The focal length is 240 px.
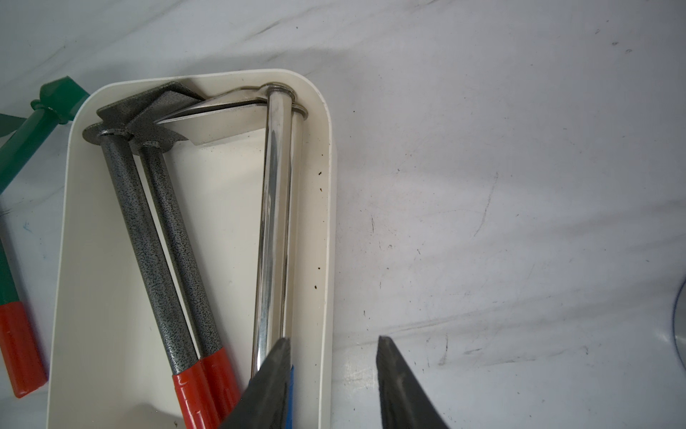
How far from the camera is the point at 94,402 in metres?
0.25

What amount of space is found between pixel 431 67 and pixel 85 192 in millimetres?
372

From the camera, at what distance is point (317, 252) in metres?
0.26

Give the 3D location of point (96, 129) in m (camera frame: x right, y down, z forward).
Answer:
(-0.231, -0.077, 0.233)

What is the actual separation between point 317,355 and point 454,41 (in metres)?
0.34

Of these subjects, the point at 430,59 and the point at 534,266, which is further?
the point at 430,59

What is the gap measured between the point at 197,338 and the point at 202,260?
0.250 ft

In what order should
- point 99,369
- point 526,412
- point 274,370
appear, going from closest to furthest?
point 274,370, point 526,412, point 99,369

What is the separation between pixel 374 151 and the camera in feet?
0.84

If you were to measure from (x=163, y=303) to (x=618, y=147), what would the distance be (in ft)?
1.48

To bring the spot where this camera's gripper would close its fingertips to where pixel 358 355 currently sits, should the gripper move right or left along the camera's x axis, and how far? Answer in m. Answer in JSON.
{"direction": "right", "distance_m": 0.025}

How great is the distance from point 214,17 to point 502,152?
37.0 centimetres

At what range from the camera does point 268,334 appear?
20.4 centimetres

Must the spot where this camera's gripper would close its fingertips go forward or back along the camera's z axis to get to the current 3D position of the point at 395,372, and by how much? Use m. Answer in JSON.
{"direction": "back", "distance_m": 0.021}

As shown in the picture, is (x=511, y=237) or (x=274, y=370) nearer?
(x=274, y=370)

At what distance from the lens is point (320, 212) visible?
262 millimetres

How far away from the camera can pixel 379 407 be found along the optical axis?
0.793ft

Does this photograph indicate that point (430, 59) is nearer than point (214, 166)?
Yes

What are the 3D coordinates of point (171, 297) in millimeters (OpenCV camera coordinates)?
(-159, 76, 235)

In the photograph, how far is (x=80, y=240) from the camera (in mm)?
235

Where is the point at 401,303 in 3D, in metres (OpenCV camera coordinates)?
(0.068, 0.085, 0.244)

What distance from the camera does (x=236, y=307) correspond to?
0.877 feet

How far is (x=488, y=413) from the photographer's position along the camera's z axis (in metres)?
0.23

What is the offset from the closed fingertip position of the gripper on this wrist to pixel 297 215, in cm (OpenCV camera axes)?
(-3.6, -4.9, 13.8)

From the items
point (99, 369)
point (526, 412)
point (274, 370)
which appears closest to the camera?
point (274, 370)

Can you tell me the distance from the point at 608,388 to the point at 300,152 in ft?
1.12

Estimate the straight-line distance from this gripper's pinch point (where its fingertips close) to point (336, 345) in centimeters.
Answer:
17.5
